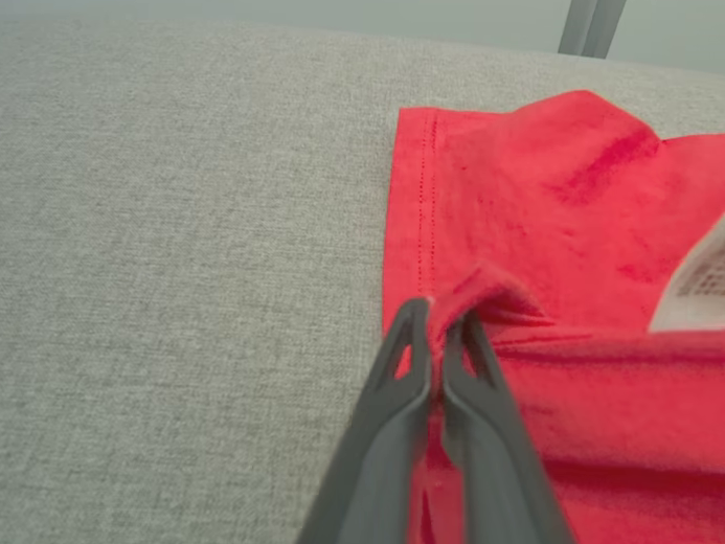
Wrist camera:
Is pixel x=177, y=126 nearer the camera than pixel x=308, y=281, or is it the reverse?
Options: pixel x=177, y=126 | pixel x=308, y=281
pixel x=308, y=281
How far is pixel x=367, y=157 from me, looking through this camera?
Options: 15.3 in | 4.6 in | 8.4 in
8.4 in
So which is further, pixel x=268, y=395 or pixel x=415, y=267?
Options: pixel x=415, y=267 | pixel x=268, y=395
pixel x=415, y=267
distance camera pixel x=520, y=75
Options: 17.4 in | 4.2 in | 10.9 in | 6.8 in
10.9 in
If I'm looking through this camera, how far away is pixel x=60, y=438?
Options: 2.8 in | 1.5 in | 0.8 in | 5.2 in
5.2 in
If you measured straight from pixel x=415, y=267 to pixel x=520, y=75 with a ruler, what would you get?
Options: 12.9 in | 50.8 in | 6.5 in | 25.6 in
6.5 in
